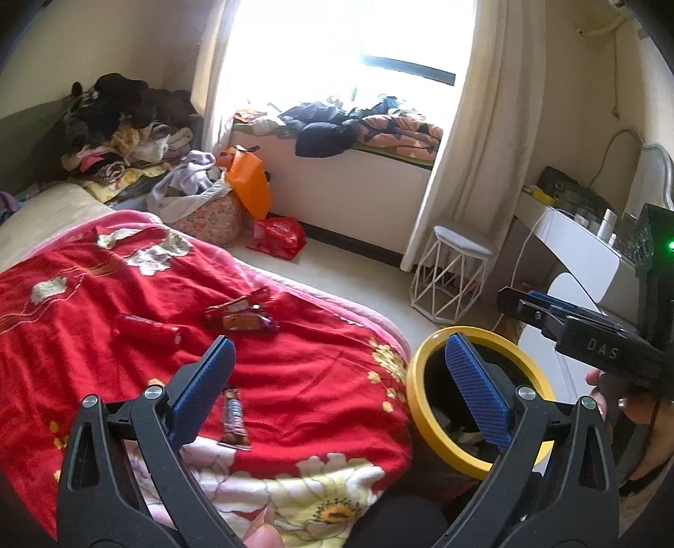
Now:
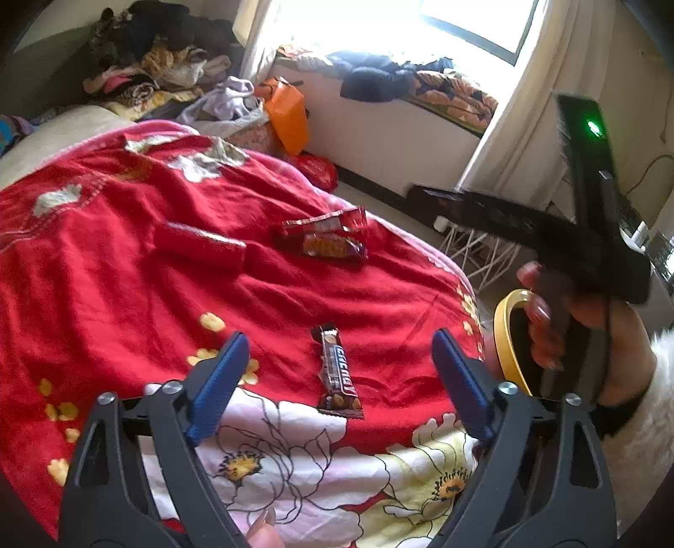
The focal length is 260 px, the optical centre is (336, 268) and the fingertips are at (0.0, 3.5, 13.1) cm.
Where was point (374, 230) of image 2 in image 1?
[285, 302]
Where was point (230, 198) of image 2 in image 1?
[172, 288]
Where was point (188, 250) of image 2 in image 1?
[140, 334]
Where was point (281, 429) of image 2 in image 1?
[191, 452]
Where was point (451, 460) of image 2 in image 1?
[331, 491]
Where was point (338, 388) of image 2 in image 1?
[230, 429]
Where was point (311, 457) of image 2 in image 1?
[214, 474]
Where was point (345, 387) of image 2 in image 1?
[236, 428]
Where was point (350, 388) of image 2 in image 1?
[240, 429]
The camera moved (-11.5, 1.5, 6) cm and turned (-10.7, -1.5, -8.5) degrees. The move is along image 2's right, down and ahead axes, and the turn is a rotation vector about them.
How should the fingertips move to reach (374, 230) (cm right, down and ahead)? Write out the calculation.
Match in image 1: (285, 302)
Lens distortion: small
Corrected for the turn = (285, 302) rotated by (10.7, 1.5, 8.5) degrees = (291, 246)
Disparity in x = 291 - 374 = -83 px
Pixels from centre = 291 - 336 = -45 px
Depth = (focal length · move right - pixels from centre · move ahead) / disparity = (260 · (-11.5) - (-45) · 6) / (-83) = (-2990 - (-270)) / (-83) = -2720 / (-83) = 32.8 cm
Right of the camera = (x - centre x) · depth / focal length = (374 - 336) · 32.8 / 260 = 4.8 cm
Down from the camera = (y - centre y) · depth / focal length = (230 - 268) · 32.8 / 260 = -4.8 cm
Offset = (right, down, depth) - fingertips = (4.8, -4.8, 32.8) - (0.0, 3.5, 13.1) = (4.8, -8.3, 19.7) cm
Between the fingers? no
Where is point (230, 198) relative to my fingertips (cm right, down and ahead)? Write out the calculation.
Match in image 1: (172, 288)
Lens distortion: too large to triangulate
Estimated depth ≈ 29.4 cm
Right of the camera ≈ -13.2 cm
Down from the camera ≈ -8.7 cm
Offset = (right, down, depth) - fingertips = (-13.2, -8.7, 29.4) - (0.0, 3.5, 13.1) = (-13.2, -12.2, 16.3) cm
Between the fingers? no
